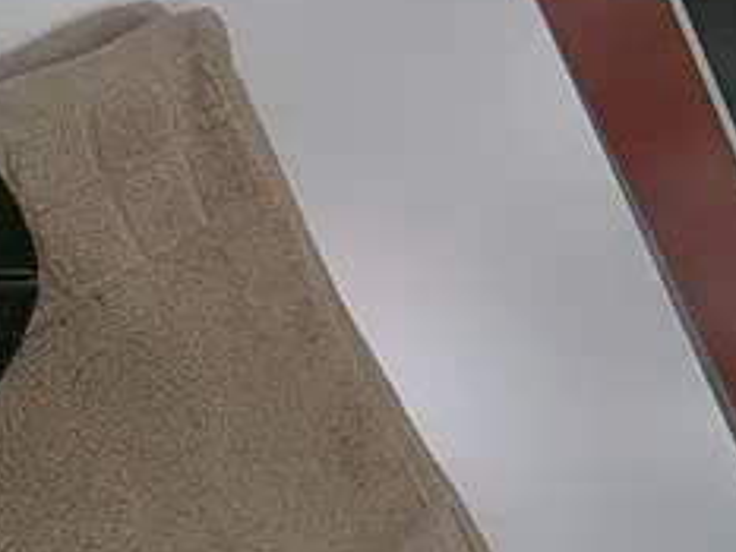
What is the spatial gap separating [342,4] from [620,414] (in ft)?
0.918

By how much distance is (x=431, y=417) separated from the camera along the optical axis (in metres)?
0.316

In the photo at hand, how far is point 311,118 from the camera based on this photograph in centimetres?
29.1

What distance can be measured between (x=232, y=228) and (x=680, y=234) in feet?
8.110

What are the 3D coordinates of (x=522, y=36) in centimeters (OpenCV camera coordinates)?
(8.6, -13.7, 40.5)

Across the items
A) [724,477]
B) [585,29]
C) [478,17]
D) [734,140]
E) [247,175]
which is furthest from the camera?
[734,140]

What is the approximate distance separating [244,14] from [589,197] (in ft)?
0.801

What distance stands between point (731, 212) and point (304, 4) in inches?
113.59

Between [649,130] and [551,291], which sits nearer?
[551,291]

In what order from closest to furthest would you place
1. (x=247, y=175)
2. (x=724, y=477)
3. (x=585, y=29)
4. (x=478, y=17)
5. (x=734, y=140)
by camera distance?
(x=247, y=175), (x=478, y=17), (x=724, y=477), (x=585, y=29), (x=734, y=140)

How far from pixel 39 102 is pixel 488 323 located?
232mm

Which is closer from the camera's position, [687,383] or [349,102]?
[349,102]

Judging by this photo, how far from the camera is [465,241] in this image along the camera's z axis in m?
0.349

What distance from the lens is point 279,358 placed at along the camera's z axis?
26.8cm

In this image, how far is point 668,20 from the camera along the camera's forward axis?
266.3 centimetres

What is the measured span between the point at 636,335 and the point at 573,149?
0.395 ft

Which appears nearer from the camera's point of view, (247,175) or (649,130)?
(247,175)

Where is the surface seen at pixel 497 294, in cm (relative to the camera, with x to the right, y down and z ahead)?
(6.4, 1.0, 36.0)

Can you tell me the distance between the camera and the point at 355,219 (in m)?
0.301

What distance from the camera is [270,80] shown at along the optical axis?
0.279m

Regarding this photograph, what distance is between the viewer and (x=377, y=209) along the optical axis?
31.1 centimetres

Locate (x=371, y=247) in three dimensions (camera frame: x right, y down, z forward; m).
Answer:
(0.000, -0.013, 0.305)

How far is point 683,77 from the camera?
269.3 cm
